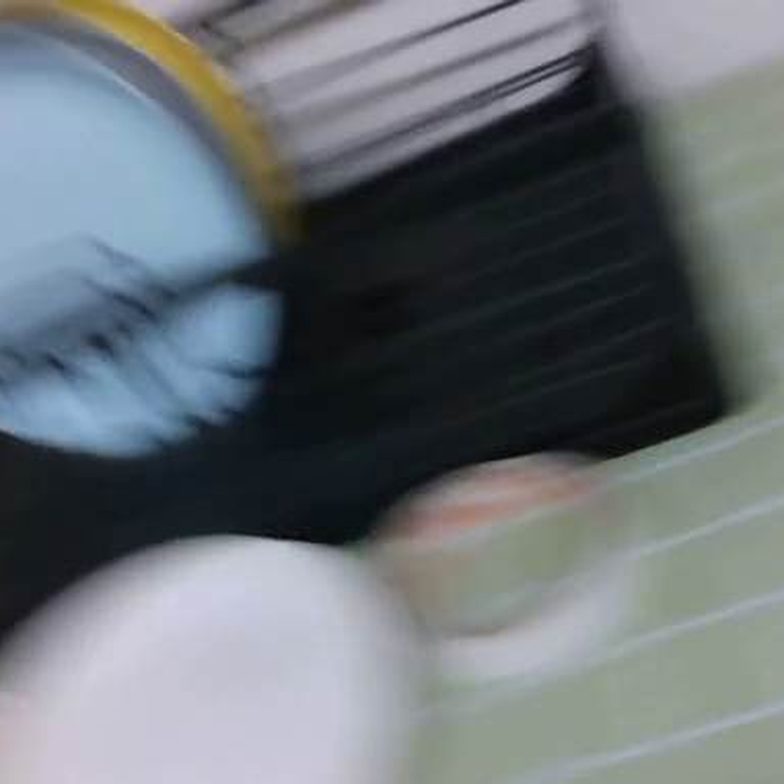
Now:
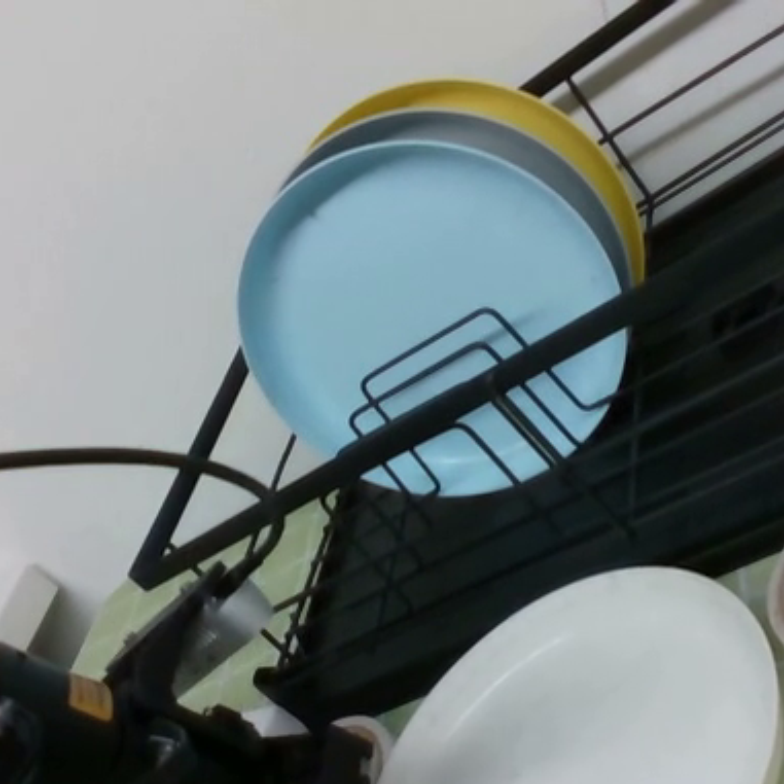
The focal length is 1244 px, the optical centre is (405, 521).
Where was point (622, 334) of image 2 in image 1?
[265, 302]
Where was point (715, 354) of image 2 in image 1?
[354, 337]
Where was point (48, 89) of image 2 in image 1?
out of view
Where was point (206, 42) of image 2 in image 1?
out of view
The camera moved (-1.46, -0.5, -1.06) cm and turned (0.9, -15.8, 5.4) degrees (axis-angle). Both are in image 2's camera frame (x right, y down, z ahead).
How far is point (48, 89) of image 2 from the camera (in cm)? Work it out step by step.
Match in image 1: out of view, so can't triangulate
Estimated depth ≈ 74.0 cm
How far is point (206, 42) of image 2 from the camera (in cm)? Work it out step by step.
Match in image 1: out of view, so can't triangulate
Estimated depth ≈ 70.2 cm
